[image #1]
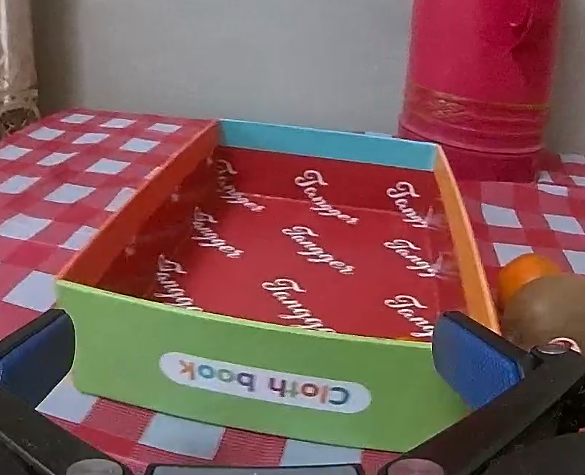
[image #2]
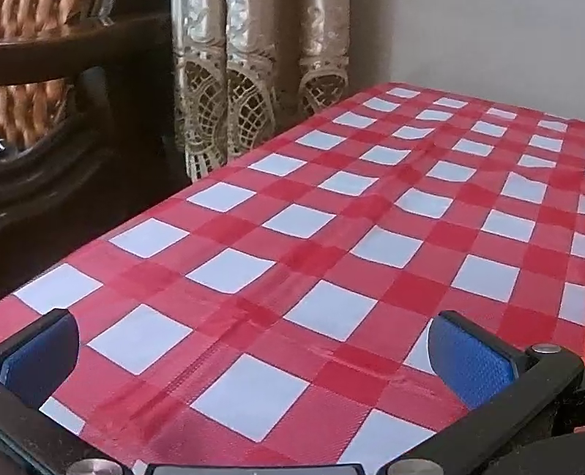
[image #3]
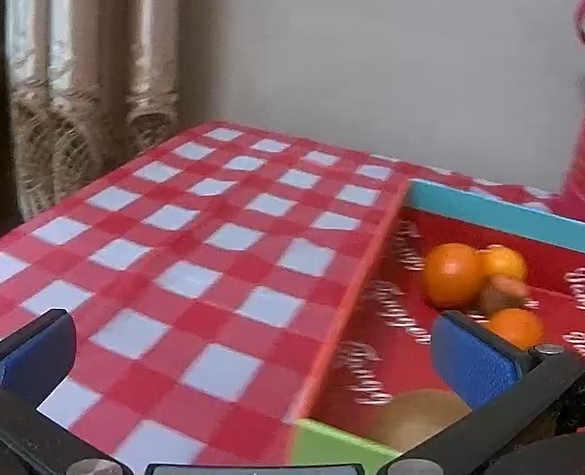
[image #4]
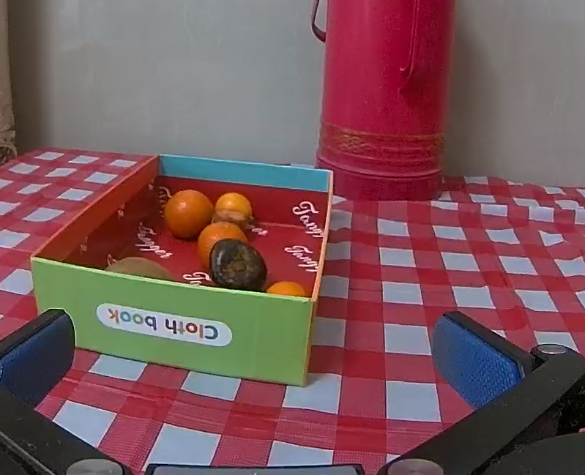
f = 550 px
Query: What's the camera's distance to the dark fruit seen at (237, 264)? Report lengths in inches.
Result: 14.9
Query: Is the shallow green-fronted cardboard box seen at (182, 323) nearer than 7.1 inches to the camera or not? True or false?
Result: false
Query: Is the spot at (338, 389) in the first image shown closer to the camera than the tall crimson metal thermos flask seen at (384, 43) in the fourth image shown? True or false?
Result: true
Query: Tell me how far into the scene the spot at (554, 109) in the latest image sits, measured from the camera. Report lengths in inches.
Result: 26.4
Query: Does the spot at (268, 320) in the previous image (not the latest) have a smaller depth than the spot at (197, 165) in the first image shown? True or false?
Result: true
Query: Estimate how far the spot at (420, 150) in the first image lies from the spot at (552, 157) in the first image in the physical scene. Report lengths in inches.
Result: 10.3
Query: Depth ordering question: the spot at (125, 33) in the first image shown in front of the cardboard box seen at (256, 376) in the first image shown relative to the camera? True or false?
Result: false
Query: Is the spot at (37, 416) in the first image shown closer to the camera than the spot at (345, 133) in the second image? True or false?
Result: true
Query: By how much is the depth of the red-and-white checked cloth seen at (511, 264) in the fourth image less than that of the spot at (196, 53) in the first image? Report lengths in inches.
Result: 6.2
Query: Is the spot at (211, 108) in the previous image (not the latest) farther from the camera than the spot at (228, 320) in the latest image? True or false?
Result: true
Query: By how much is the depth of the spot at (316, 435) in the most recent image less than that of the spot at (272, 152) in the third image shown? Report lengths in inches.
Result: 11.2
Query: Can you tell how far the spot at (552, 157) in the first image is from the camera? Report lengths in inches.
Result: 21.8
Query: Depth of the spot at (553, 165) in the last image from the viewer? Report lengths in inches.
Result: 27.4
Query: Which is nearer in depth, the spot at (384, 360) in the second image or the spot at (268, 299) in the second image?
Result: spot at (384, 360) in the second image
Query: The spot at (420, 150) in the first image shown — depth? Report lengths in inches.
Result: 15.0
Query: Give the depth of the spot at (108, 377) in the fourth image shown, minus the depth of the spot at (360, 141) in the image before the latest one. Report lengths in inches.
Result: -13.1
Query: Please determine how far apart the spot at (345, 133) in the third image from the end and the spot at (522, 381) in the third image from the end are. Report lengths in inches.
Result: 14.9
